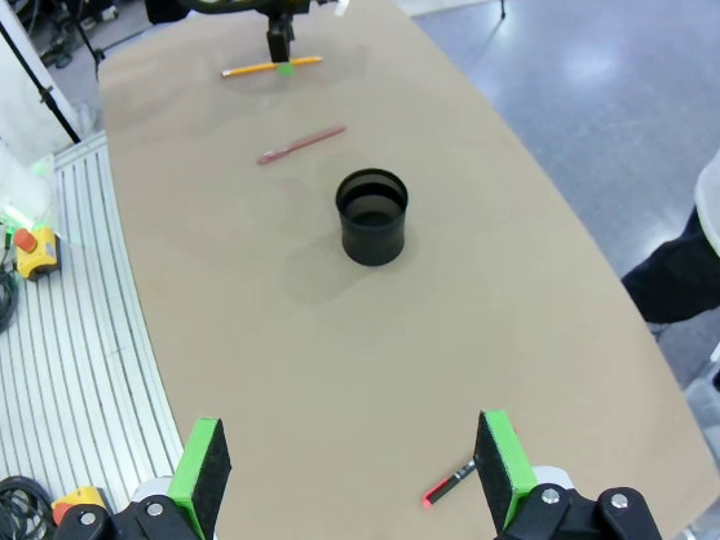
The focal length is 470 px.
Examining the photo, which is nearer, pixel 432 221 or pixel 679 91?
pixel 432 221

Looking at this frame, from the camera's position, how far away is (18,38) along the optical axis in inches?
36.60

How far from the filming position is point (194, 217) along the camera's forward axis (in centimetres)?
64.3

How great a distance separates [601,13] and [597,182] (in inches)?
56.16

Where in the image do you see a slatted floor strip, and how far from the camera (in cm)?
(48, 398), 66.7 cm

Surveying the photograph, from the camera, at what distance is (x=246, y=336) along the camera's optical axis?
1.859 feet

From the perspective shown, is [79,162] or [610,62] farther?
[610,62]

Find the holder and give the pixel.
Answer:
[372,215]

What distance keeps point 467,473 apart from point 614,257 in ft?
4.789

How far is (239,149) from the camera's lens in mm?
694

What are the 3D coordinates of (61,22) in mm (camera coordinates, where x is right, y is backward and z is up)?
(-2018, -2436, 1737)

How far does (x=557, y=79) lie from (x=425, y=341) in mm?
2029

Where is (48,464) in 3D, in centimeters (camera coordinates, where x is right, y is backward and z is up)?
(-52.3, -61.7, -32.2)

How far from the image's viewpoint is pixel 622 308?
22.08 inches

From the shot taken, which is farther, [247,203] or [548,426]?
[247,203]

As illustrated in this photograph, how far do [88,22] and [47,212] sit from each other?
99.77 inches

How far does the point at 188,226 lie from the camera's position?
63.9cm

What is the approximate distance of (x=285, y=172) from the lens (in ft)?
2.195

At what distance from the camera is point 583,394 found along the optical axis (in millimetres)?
517
